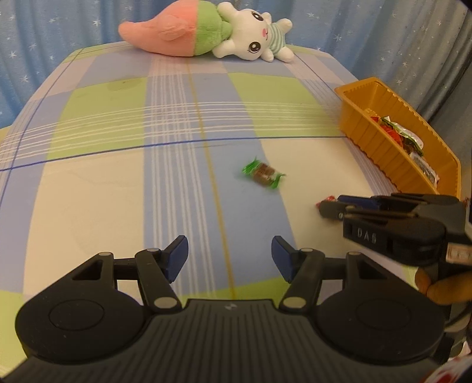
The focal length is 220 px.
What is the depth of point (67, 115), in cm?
26.7
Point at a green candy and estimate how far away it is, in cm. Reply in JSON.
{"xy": [262, 175], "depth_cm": 23.7}
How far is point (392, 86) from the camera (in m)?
0.865
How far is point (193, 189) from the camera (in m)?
0.229
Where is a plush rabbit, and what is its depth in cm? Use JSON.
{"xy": [254, 38], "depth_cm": 36.9}
